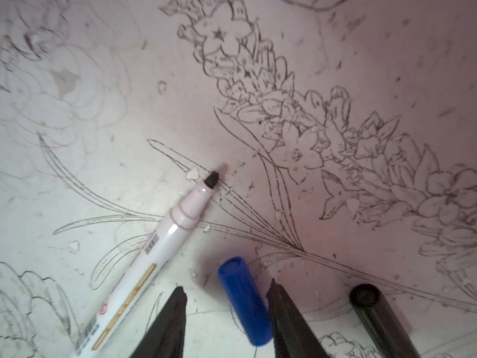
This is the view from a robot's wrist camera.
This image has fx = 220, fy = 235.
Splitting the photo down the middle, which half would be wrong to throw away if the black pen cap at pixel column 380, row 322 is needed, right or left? Right.
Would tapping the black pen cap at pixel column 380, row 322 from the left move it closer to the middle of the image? No.
